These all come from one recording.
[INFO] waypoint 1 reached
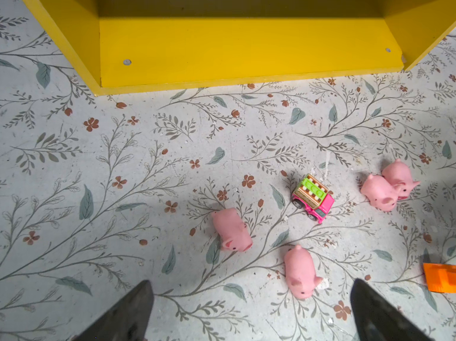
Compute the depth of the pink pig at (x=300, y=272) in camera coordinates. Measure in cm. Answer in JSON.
{"answer_cm": 19.9}

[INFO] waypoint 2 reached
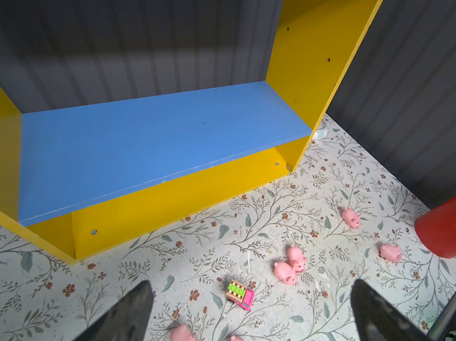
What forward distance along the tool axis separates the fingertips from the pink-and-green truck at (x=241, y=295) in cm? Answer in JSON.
{"answer_cm": 15.4}

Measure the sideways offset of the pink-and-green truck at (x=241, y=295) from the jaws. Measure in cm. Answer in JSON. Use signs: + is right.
{"right_cm": -1.4}

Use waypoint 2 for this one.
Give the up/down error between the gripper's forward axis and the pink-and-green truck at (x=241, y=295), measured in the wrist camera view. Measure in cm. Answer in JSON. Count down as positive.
{"down_cm": 22.5}

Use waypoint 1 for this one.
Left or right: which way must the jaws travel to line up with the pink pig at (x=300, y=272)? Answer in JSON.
{"answer": "right"}

